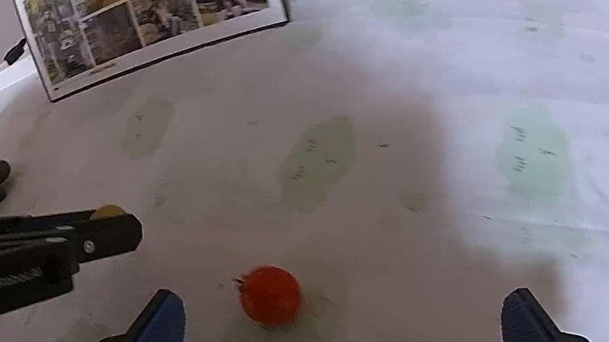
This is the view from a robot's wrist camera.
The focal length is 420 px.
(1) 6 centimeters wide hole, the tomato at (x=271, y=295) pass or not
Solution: yes
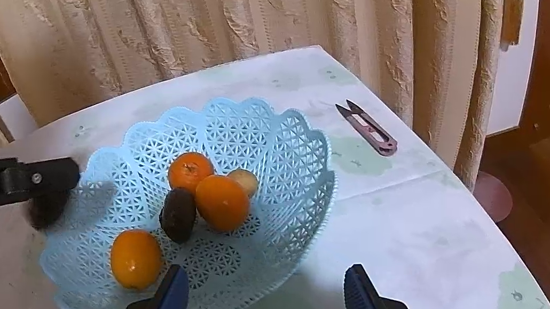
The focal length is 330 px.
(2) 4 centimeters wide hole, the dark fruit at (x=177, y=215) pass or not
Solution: yes
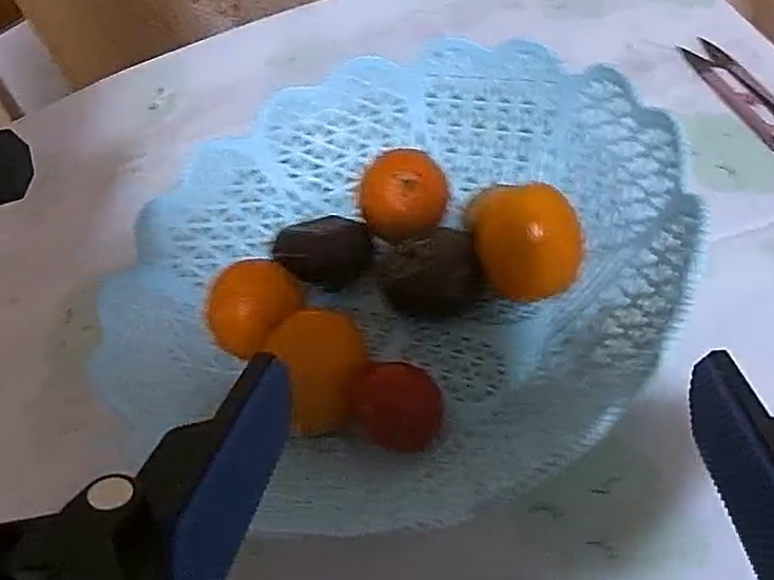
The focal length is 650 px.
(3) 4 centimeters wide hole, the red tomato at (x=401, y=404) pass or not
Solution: yes
